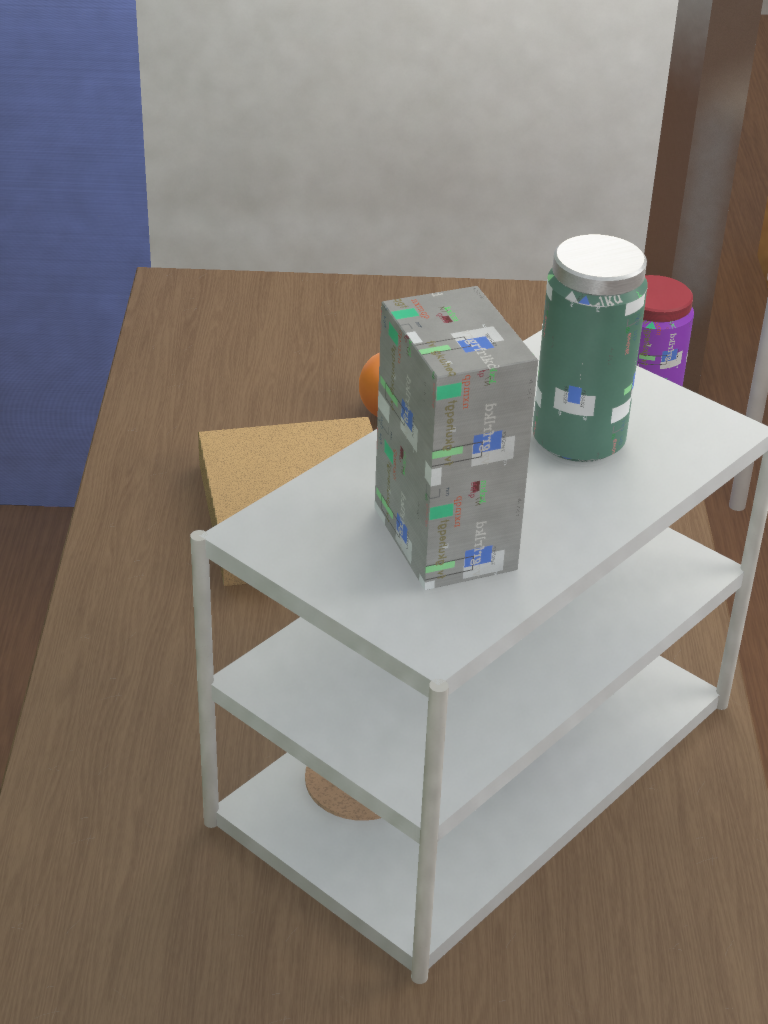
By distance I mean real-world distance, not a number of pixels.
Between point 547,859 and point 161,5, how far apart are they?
1178 mm

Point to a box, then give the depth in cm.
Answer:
[453,434], 106.9 cm

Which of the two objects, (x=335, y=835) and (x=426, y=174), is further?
(x=426, y=174)

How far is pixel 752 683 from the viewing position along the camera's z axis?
2.615 m

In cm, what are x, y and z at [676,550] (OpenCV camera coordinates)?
(23.6, 3.1, 139.9)

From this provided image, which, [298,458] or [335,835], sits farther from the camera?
[298,458]

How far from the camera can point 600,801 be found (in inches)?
53.48

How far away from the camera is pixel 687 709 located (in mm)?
1445

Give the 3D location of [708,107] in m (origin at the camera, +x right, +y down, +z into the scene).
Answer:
(0.540, -0.674, 2.890)

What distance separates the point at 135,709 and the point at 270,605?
0.569ft

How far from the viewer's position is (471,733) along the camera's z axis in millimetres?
1225

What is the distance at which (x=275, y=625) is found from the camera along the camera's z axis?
1537 millimetres

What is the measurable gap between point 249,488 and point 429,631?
0.553 m

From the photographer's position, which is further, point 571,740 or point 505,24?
point 505,24

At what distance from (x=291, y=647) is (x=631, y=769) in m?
0.302

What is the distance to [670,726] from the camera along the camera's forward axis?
142.8 centimetres

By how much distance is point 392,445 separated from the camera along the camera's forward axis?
1.144 m

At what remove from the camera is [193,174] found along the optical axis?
85.22 inches
